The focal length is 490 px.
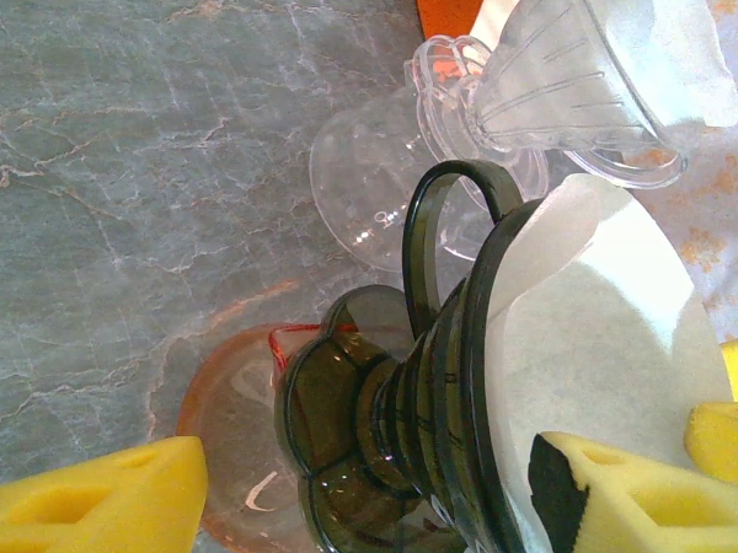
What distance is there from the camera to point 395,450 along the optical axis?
13.9 cm

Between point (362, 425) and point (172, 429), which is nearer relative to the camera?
point (362, 425)

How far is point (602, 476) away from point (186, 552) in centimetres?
7.1

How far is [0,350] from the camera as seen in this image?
17.5cm

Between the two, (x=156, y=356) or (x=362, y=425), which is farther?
(x=156, y=356)

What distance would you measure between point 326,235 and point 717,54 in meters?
0.20

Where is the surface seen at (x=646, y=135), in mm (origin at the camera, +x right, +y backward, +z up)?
(98, -171, 50)

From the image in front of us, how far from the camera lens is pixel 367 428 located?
155 mm

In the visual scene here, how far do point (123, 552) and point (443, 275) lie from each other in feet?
0.97

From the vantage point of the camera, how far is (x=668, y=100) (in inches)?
6.29

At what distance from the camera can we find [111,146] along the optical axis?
0.725 ft

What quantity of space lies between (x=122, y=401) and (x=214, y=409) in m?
0.04

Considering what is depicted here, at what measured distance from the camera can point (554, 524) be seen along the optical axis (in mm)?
82

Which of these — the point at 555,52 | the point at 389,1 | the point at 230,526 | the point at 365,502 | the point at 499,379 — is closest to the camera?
the point at 499,379

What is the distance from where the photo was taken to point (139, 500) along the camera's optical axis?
69mm

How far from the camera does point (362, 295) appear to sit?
17.4 cm

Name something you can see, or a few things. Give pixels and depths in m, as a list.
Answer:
- dark smoky dripper (440, 414): 0.099 m

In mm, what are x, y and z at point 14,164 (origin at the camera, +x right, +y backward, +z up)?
(-145, -194, 46)
